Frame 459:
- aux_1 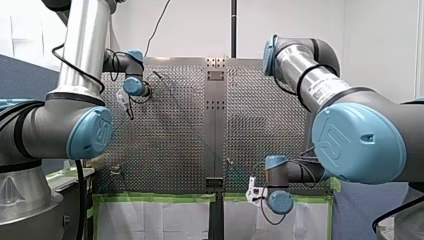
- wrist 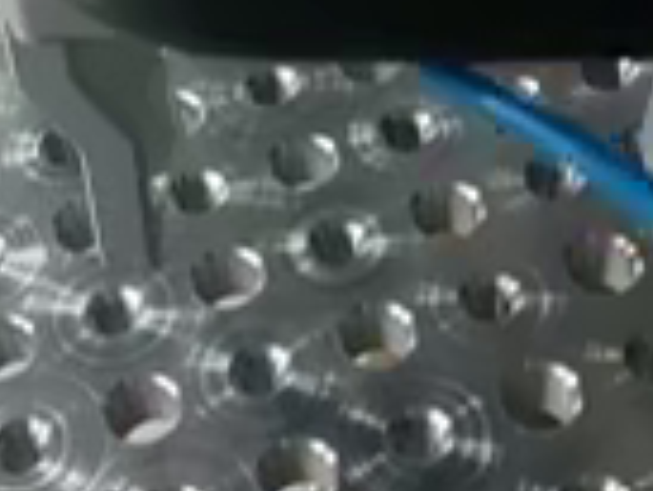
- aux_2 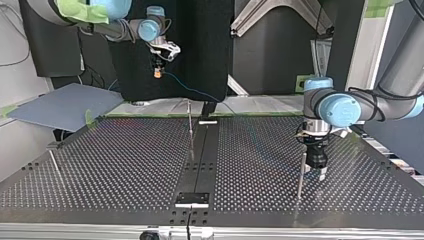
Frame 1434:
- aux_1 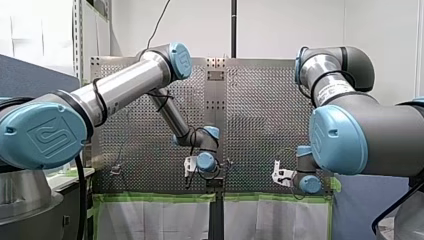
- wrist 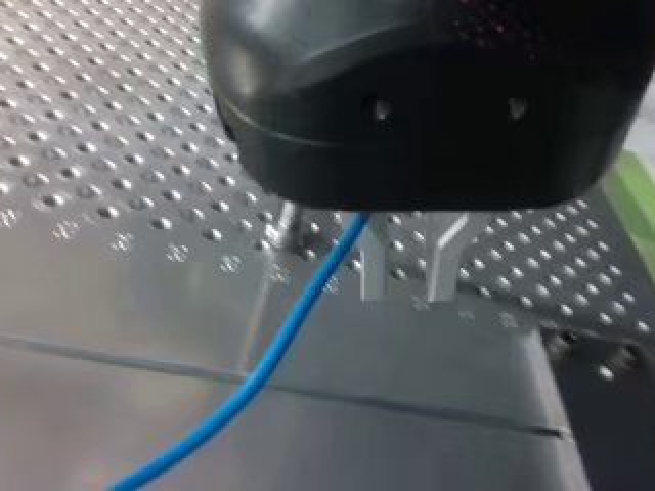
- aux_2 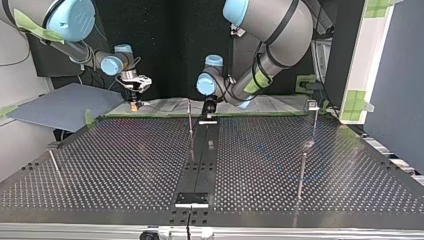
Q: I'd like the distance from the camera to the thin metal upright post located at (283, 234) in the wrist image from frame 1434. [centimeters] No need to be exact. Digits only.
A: 26
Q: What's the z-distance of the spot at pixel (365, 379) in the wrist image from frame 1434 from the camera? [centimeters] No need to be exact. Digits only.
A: 22
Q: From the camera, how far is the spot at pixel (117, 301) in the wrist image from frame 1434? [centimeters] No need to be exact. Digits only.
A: 21
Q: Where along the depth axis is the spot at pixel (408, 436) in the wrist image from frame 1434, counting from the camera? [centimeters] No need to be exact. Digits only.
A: 20
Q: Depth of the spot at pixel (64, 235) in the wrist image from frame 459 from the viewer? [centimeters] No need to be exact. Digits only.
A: 18
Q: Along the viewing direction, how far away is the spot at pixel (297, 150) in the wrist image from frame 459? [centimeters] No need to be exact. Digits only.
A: 19
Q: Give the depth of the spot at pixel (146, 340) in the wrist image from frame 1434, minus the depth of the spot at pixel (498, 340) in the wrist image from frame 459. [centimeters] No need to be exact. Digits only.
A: 4
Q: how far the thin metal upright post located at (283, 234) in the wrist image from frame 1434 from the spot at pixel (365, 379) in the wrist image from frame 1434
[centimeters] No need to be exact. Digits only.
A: 7
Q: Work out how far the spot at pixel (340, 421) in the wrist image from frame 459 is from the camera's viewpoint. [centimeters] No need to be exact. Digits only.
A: 16
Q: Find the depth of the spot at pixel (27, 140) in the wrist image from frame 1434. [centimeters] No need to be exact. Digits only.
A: 27
